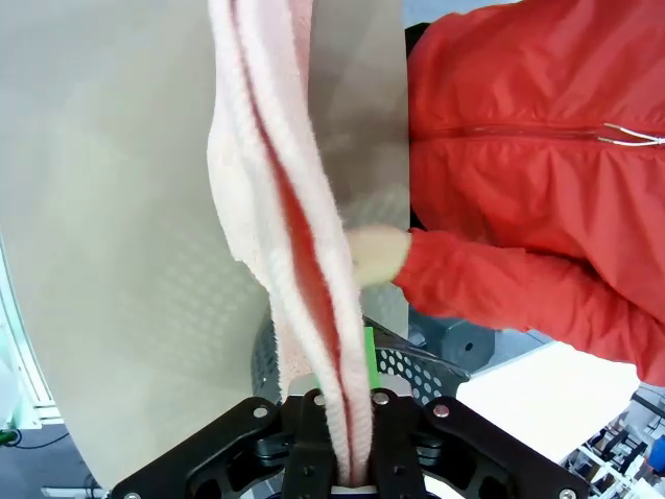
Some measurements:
### Distance, the surface at (155, 455) to the surface at (68, 76)?
It's about 58.9 centimetres.

### How far away from the viewer does the surface at (435, 54) sit?
The camera is 47.3 centimetres from the surface at (435, 54).

### Compute the depth of the surface at (606, 435) in camera coordinates.
The depth is 268.3 centimetres.

### Give me the range from the camera to the surface at (648, 144).
23.0 centimetres.

